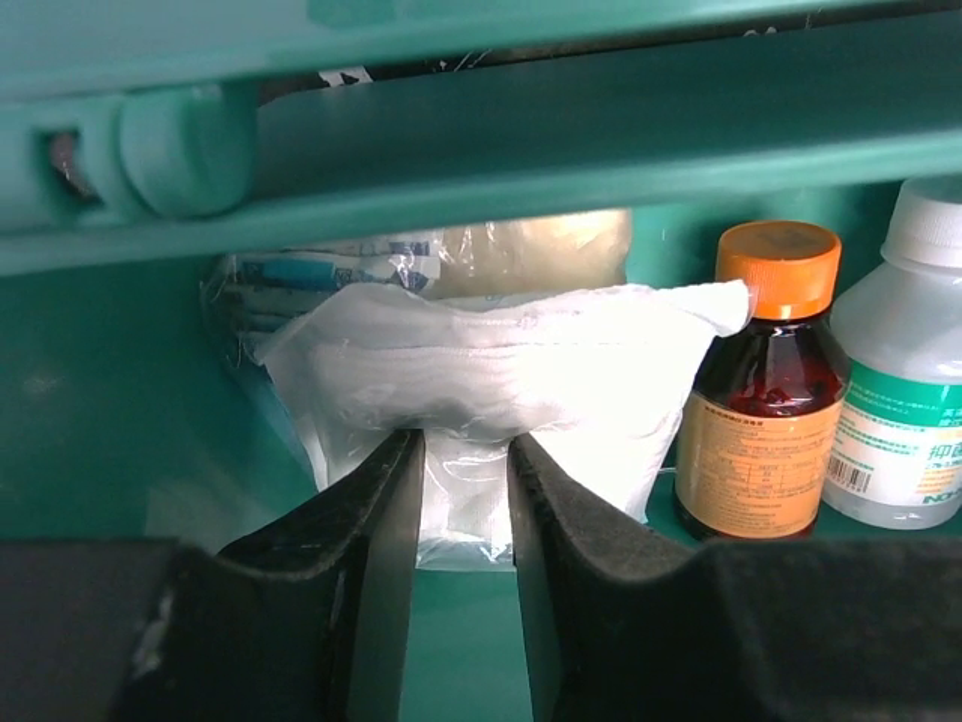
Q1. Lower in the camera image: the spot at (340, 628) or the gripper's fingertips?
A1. The spot at (340, 628).

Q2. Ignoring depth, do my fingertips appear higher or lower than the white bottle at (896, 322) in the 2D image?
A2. Lower.

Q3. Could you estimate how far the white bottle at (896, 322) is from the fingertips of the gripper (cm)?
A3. About 11.9 centimetres.

